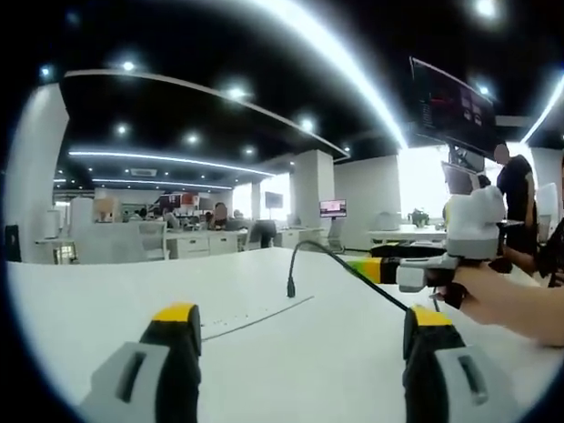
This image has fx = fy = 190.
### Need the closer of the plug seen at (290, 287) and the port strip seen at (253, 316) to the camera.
port strip

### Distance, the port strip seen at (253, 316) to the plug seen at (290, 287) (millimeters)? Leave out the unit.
108

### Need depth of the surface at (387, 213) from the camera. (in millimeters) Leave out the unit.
2162

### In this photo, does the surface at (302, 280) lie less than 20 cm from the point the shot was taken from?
No

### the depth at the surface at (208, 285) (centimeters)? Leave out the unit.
44.5

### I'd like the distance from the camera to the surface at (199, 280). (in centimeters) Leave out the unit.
47.5

